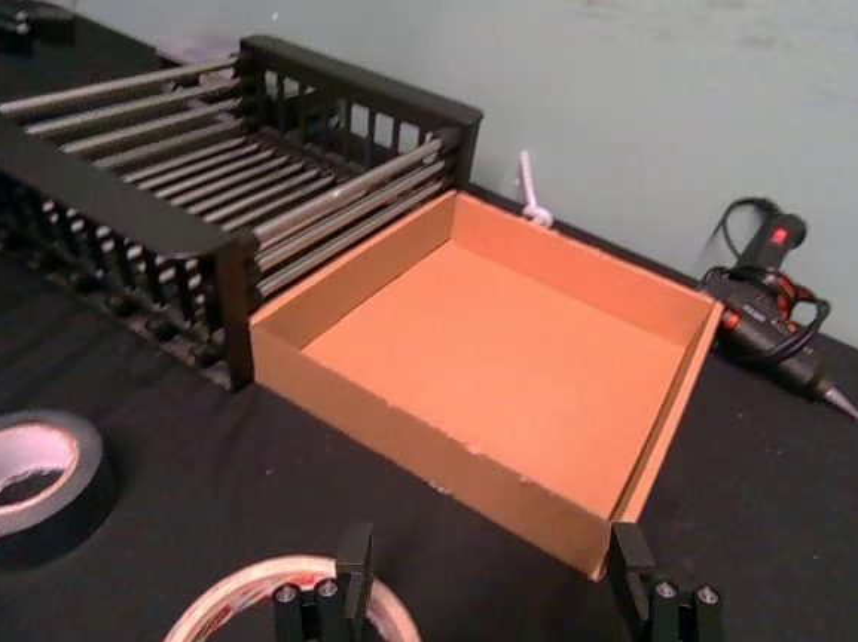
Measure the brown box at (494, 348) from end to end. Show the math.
Real size ≈ 20.2 cm
Endpoints: (338, 259), (667, 447)
Apparent size = √((667 − 338)² + (447 − 259)²) = 379 px
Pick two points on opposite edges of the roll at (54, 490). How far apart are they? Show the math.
Real size ≈ 5.9 cm
Endpoints: (54, 412), (54, 558)
Apparent size = 558 − 412 = 146 px
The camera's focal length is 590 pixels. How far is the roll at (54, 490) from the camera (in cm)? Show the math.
Depth = focal length × real size ÷ apparent size = 590 × 5.9 ÷ 146 = 23.8 cm
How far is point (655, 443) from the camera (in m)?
0.270
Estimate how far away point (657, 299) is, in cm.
38.3
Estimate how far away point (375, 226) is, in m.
0.360
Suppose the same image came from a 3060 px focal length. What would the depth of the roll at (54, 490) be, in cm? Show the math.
Depth = focal length × real size ÷ apparent size = 3060 × 5.9 ÷ 146 = 123.7 cm
